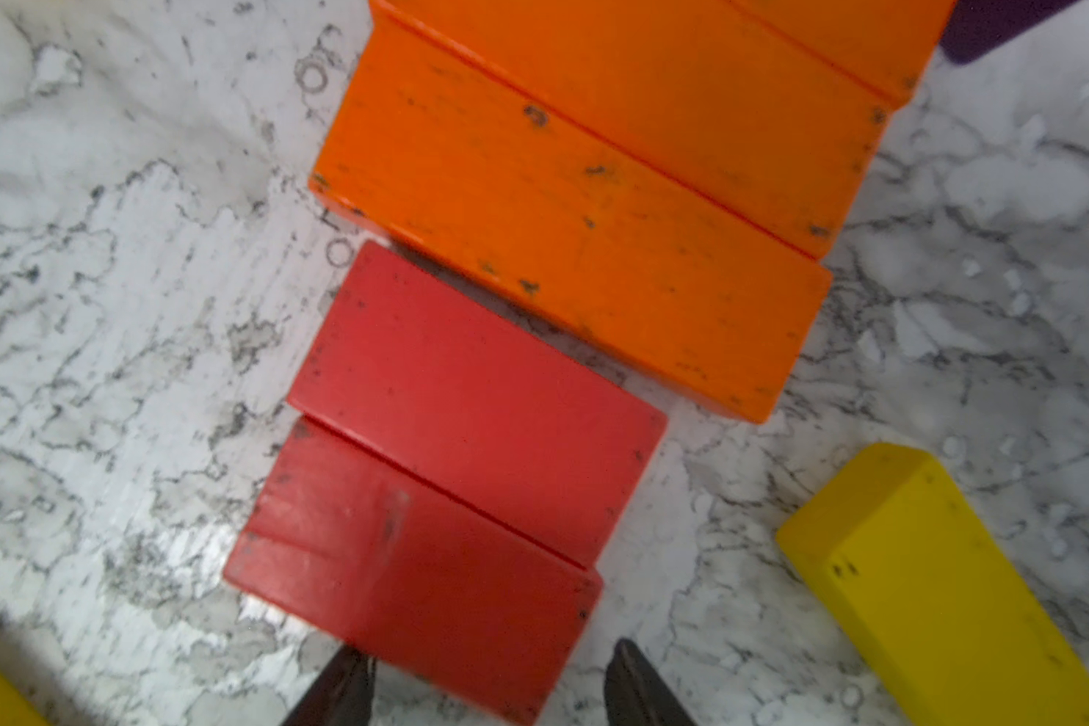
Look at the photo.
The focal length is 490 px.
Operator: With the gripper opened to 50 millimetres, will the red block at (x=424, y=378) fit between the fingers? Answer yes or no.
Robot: yes
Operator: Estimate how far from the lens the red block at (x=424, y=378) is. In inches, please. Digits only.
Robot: 3
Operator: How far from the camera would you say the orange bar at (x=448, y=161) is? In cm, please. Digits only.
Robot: 8
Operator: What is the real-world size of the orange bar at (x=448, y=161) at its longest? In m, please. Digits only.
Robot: 0.09
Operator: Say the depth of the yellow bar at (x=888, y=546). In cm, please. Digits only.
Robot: 9
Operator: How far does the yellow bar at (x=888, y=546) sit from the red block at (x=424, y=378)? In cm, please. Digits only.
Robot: 9
